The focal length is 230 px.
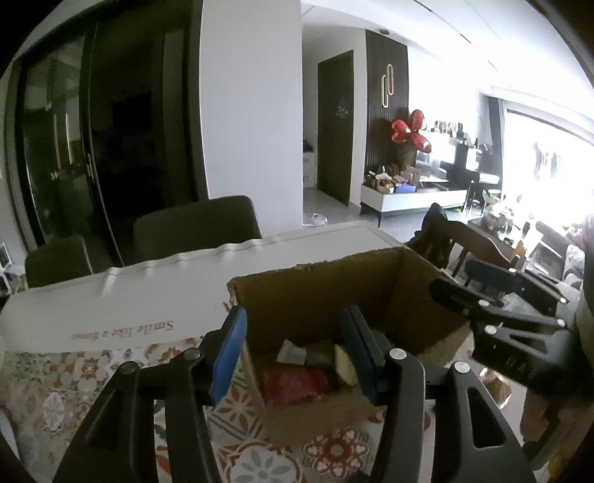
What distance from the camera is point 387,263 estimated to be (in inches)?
11.34

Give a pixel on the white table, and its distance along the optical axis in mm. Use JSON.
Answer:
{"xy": [186, 275], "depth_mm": 488}

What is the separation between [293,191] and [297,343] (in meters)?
1.241

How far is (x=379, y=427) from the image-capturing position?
0.684 feet

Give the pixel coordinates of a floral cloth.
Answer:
(75, 391)

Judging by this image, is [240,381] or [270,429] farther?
[240,381]

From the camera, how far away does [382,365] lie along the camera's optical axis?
7.2 cm

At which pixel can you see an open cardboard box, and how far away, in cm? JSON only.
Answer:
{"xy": [315, 297], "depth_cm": 27.5}

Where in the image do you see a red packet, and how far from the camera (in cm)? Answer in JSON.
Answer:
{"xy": [293, 382], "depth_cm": 25.8}

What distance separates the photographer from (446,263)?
25.21 inches

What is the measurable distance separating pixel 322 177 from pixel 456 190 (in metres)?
2.110

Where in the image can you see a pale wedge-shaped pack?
[345, 367]

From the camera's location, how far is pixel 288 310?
0.892 feet

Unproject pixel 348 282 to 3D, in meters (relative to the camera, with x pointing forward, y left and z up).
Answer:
(0.281, -0.068, -0.038)

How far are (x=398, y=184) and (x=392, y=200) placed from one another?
20.7 cm

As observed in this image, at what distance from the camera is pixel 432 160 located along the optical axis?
8.619ft

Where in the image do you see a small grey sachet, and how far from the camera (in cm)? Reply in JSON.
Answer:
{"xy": [291, 352], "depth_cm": 28.4}

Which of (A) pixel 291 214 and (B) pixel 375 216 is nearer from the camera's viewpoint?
(A) pixel 291 214

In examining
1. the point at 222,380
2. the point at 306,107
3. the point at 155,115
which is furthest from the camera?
the point at 306,107

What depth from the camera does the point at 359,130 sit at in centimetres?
230.9

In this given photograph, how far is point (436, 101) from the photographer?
2.219 metres

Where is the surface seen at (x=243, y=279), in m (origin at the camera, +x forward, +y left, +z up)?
(0.232, 0.052, -0.028)

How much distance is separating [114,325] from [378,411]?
484 millimetres
